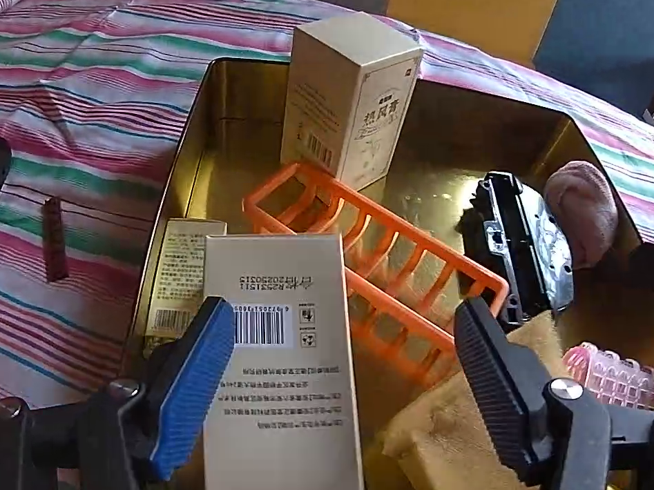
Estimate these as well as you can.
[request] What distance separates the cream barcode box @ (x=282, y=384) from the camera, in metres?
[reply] 0.123 metres
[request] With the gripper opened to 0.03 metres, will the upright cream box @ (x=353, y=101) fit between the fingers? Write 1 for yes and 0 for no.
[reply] 0
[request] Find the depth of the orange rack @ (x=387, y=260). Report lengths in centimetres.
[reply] 22.9 centimetres
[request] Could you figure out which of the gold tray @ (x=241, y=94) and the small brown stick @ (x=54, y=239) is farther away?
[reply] the gold tray
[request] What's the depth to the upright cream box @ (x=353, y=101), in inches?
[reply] 7.8 inches
